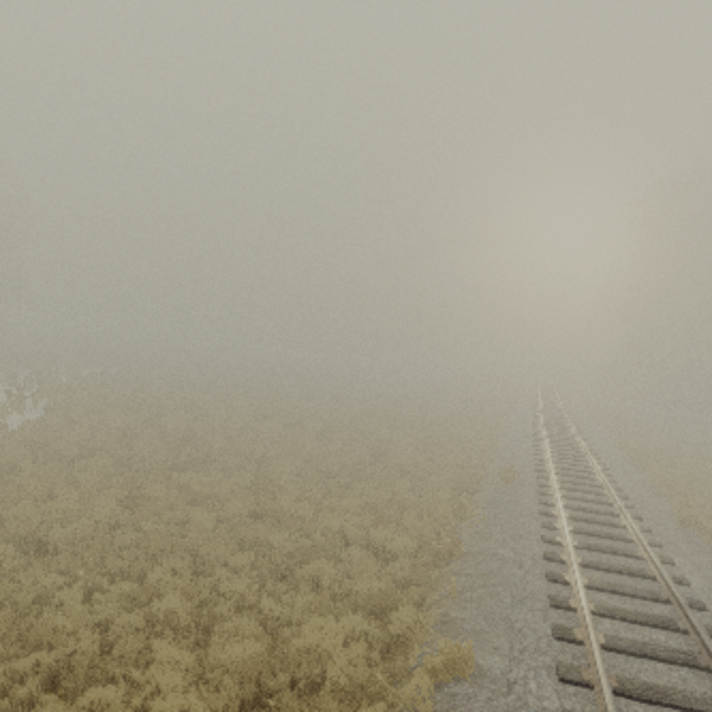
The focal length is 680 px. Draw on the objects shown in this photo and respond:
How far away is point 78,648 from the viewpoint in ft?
26.4

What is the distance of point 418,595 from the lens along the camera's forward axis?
11580 mm

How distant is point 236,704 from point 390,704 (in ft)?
6.31

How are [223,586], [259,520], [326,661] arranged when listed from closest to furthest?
[326,661]
[223,586]
[259,520]

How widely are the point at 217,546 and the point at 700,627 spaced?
7.64 metres

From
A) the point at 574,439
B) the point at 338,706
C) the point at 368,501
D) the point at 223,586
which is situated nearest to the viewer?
the point at 338,706

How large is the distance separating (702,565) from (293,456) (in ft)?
40.3

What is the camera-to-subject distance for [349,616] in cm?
975

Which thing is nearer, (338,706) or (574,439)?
(338,706)

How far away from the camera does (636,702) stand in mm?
8064

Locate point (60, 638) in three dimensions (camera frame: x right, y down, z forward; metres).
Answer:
(-3.58, 3.43, 8.12)

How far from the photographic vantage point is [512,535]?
15.2 m

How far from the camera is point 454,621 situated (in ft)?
33.8

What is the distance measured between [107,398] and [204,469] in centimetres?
1471

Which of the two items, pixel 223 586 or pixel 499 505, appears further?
pixel 499 505

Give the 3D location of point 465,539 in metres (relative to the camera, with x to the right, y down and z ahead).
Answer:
(2.31, 3.99, 14.90)

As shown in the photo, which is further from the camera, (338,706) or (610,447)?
(610,447)

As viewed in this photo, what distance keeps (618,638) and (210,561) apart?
652cm

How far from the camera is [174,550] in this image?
11715 mm

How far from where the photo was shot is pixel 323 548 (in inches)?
534

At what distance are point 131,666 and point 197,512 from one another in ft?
19.9

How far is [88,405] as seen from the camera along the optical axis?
91.3 ft
